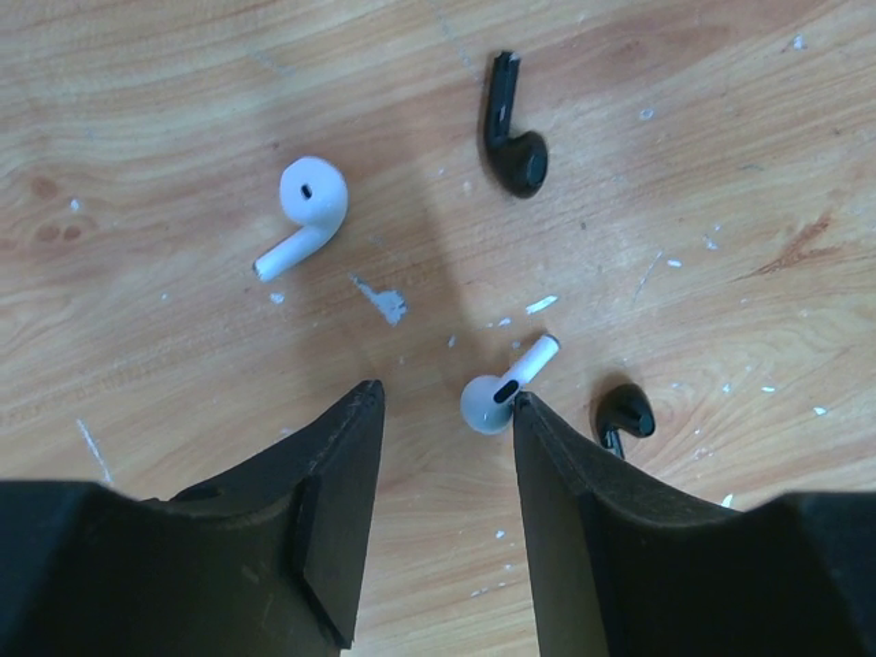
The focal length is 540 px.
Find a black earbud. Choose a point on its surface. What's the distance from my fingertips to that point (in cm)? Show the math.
Where the fingertips would meet: at (443, 400), depth ≈ 14.9 cm
Black earbud: at (518, 158), depth ≈ 12.1 cm
Forward = object depth - fingertip depth = 12.1 - 14.9 = -2.8 cm
Right of the fingertips ≈ 1.7 cm
Down from the fingertips ≈ -5.8 cm
Straight-line distance = √(forward² + right² + down²) = √((-2.8)² + 1.7² + (-5.8)²) = 6.7 cm
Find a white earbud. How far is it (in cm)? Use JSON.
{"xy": [315, 197], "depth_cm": 12.0}
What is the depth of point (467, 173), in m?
0.13
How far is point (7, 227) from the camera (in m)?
0.13
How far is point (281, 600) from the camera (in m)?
0.07
